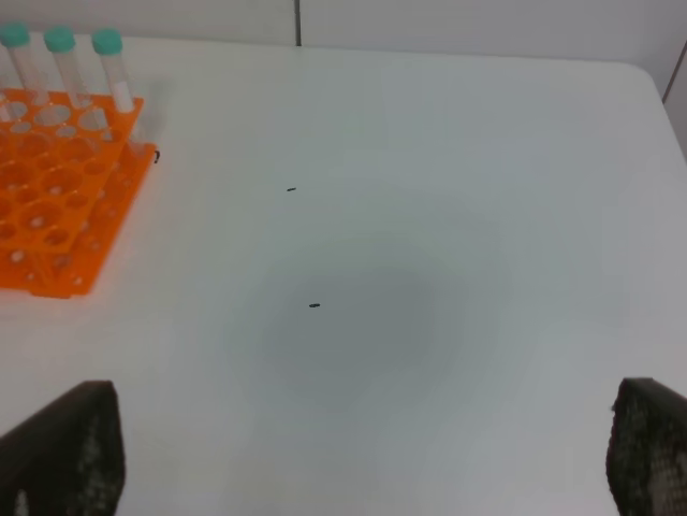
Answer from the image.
Range to the white table at 429,215? Tell me briefly.
Close to 54 cm.

whether the rack at 54,215 is farther from the viewer than pixel 88,70
Return a boolean.
false

nearer the camera? pixel 335,311 or pixel 637,98
Tell me briefly.
Pixel 335,311 is nearer.

Tell me the distance from the viewpoint to pixel 304,263. Tell me briefly.
50 cm from the camera.

